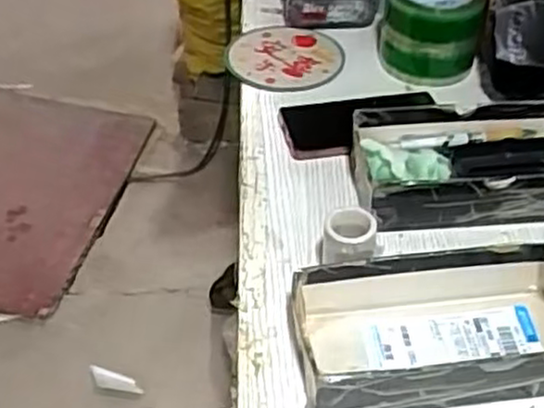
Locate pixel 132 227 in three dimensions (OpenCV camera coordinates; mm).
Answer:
(-331, 57, 1794)

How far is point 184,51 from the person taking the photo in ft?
6.671

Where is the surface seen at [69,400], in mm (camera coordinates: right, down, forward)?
(-403, 390, 1482)

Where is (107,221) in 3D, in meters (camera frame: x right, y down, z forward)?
(-0.391, 0.042, 1.802)

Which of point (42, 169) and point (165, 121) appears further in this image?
point (165, 121)

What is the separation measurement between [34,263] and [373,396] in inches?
52.28

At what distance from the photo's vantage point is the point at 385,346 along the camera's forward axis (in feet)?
1.826

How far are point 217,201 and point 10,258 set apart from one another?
0.494 m

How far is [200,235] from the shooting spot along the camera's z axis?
5.939 feet

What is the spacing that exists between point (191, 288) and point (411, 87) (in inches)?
37.02

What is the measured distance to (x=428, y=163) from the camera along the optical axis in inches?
25.70

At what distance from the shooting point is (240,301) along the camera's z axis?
596mm

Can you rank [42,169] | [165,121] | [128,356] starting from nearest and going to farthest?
[128,356]
[42,169]
[165,121]

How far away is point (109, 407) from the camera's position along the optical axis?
1.459 metres

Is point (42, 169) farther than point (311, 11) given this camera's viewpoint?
Yes

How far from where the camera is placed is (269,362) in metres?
0.553

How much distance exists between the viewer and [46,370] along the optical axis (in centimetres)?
152.2

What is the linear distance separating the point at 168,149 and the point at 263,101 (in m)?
1.281

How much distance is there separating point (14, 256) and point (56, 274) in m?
0.112

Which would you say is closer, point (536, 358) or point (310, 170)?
point (536, 358)

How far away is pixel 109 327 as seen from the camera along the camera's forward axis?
159.7 cm

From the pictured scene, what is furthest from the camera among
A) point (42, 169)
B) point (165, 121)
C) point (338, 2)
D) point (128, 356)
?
point (165, 121)

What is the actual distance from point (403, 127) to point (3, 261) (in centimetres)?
123.3
